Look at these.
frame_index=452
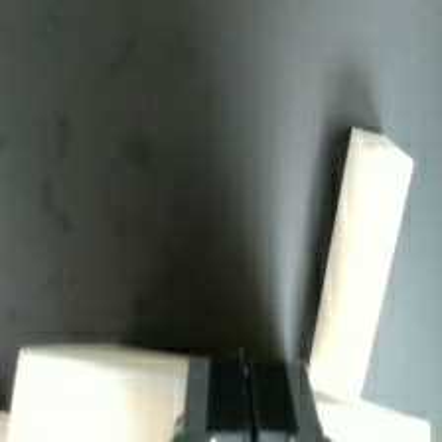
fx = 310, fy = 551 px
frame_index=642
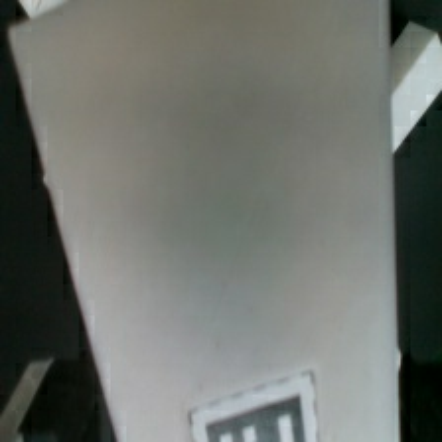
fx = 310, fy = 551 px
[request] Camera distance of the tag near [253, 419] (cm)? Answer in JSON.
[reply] {"result_cm": 6.5}
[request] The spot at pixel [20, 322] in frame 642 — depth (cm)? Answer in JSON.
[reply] {"result_cm": 25.6}
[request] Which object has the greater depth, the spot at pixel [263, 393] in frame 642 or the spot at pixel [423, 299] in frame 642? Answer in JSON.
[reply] {"result": "spot at pixel [423, 299] in frame 642"}
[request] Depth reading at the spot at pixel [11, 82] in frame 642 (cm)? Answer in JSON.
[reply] {"result_cm": 20.9}
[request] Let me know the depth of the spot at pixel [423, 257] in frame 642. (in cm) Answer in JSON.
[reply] {"result_cm": 26.2}
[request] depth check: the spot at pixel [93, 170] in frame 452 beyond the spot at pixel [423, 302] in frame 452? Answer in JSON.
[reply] {"result": false}
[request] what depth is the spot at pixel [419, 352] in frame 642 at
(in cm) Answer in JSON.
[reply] {"result_cm": 29.0}
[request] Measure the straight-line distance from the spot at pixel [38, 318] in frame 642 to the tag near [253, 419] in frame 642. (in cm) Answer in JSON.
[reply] {"result_cm": 25.0}
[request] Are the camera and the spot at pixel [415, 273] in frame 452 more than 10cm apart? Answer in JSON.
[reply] {"result": true}
